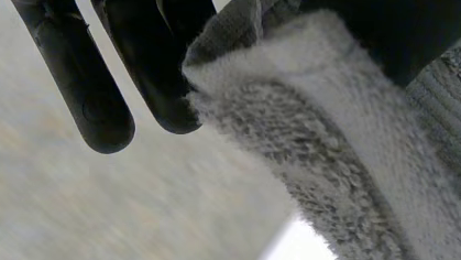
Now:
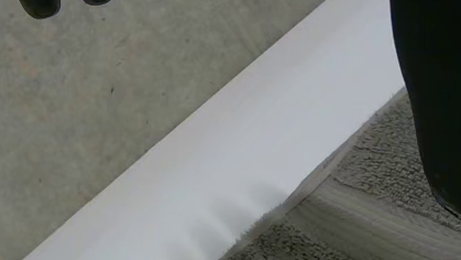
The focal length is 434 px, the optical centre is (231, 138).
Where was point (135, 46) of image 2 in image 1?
[229, 184]
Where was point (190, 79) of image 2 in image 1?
[277, 199]
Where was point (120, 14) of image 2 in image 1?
[213, 162]
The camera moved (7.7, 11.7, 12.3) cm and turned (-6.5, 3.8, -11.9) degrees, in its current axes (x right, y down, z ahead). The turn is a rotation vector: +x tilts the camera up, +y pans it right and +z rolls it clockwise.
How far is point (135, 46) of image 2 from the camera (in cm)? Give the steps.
In image 1: (229, 184)
Lens distortion: small
Corrected for the turn = (229, 184) rotated by (6.5, -3.8, 11.9) degrees = (196, 131)
Disparity in y = 131 - 46 = 85 px
Pixels from centre = 131 - 138 = -7 px
Depth = (focal length * move down - pixels from centre * move ahead) / disparity = (434 * 11.7 - (-7) * 12.3) / 85 = (5077.8 - (-86.1)) / 85 = 5163.9 / 85 = 60.8 cm
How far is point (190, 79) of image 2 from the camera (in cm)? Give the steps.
In image 1: (277, 199)
Lens distortion: small
Corrected for the turn = (277, 199) rotated by (6.5, -3.8, 11.9) degrees = (240, 155)
Disparity in y = 155 - 79 = 76 px
Pixels from centre = 155 - 138 = 17 px
Depth = (focal length * move down - pixels from centre * move ahead) / disparity = (434 * 11.7 - 17 * 12.3) / 76 = (5077.8 - 209.1) / 76 = 4868.7 / 76 = 64.1 cm
